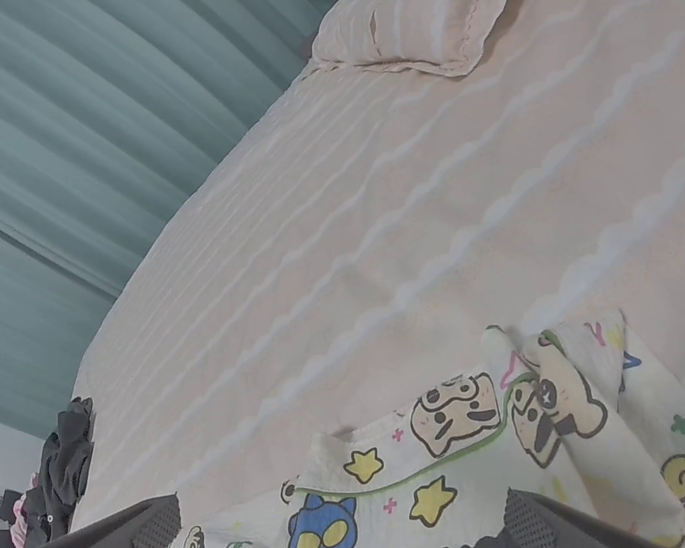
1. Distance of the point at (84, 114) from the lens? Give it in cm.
115.6
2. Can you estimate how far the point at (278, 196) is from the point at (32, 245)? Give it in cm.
156.6
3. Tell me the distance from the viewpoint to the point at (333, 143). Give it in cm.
47.6
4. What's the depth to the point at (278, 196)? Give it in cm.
50.8
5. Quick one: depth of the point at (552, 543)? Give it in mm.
57
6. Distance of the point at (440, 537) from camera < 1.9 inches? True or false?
False
